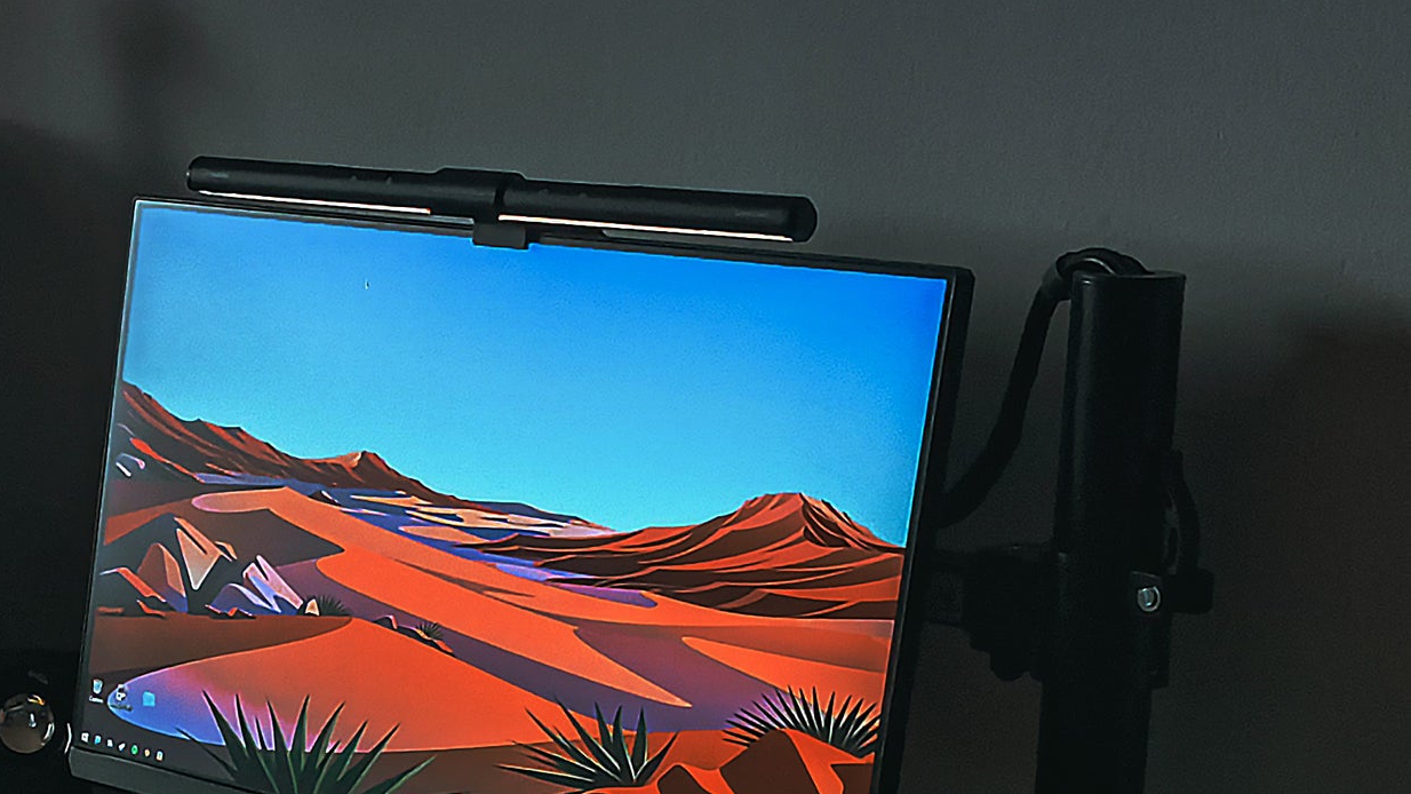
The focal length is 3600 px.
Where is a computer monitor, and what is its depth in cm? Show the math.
Pixel: (525, 557)
Opposite edges: (106, 454), (909, 653)
Size in pixels = √((909 − 106)² + (653 − 454)²) = 827 px
Physical size ≈ 46.4 cm
Distance from the camera = focal length × physical size ÷ size in pixels = 3600 × 46.4 ÷ 827 = 202.0 cm
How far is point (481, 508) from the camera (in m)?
2.05
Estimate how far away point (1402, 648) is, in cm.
186.1
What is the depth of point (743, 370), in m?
1.92
